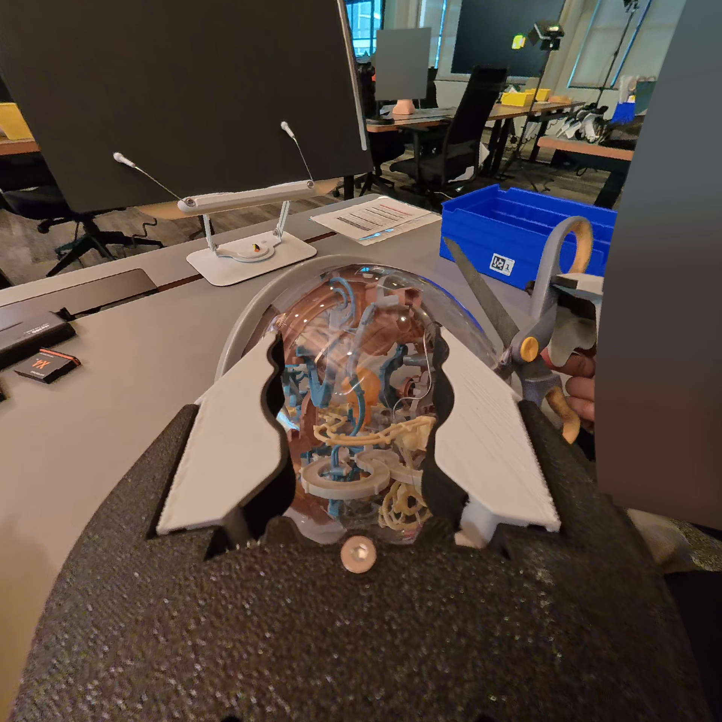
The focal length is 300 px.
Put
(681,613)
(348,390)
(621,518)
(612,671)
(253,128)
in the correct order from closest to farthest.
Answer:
(612,671)
(621,518)
(348,390)
(681,613)
(253,128)

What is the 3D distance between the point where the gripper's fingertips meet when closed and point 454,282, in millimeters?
466

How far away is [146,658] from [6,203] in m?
2.559

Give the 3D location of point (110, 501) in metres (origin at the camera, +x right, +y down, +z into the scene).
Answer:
(-0.053, 0.029, 0.064)

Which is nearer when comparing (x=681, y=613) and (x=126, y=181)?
(x=681, y=613)

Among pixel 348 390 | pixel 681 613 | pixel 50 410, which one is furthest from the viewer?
pixel 50 410

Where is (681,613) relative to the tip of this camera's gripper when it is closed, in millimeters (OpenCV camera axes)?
(252, 213, 85)

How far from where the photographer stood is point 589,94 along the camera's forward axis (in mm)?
4970

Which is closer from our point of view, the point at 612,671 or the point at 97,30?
the point at 612,671

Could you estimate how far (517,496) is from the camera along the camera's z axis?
6.5cm

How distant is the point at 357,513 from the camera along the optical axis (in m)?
0.161

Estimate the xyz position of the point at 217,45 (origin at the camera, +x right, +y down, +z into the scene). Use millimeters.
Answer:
(-196, -431, 414)

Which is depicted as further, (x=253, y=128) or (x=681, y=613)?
(x=253, y=128)

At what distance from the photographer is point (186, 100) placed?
1.353 ft

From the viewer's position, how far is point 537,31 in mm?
2785

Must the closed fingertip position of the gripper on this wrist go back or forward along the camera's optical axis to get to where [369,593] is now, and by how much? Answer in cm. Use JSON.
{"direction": "back", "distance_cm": 10.5}

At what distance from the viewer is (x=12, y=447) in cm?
30.8

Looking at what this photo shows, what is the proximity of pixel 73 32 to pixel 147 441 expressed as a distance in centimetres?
47.7

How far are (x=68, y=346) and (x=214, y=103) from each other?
15.55 inches

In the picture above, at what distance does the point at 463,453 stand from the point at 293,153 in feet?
1.865

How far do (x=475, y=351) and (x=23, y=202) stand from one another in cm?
233.6

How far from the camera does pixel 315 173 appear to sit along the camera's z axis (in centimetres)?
51.8

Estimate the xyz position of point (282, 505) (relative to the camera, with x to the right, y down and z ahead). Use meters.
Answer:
(-0.019, 0.035, 0.074)

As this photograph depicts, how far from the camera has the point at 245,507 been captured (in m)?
0.063

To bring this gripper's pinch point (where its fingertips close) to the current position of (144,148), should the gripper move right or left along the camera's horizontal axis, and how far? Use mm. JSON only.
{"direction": "left", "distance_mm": 289}

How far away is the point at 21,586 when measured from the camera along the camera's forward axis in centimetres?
22.7

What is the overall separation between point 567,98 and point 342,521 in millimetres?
5747
